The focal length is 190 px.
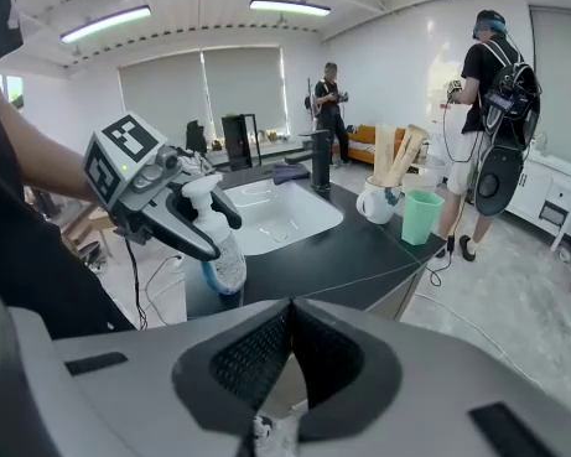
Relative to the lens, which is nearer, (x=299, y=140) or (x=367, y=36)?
(x=367, y=36)

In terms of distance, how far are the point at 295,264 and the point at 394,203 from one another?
238 mm

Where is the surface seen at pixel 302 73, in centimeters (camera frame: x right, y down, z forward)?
(32.6, -318.8, 308.6)

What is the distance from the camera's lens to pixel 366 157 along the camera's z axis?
2778 millimetres

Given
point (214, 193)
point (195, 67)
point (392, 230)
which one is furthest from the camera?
point (195, 67)

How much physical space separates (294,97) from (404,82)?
2158 millimetres

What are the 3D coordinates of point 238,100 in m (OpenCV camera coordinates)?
(-0.940, -2.413, 3.048)

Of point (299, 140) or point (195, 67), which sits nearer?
point (195, 67)

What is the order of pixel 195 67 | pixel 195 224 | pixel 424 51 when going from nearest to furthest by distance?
pixel 195 224, pixel 424 51, pixel 195 67

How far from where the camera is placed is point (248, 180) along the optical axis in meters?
0.774

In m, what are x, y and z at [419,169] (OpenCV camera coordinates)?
(1.987, -0.840, 2.299)

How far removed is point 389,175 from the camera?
342mm

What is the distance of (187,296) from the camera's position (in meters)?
0.275

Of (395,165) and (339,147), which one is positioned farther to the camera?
(339,147)

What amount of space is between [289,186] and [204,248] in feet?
1.742

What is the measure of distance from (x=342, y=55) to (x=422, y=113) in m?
2.073

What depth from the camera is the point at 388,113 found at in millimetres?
2541

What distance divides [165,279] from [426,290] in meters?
1.825

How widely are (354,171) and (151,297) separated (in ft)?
9.815

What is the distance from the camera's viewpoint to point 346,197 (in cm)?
52.0

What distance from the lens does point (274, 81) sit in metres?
3.040

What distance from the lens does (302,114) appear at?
11.583 ft

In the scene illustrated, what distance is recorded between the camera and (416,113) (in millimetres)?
2119
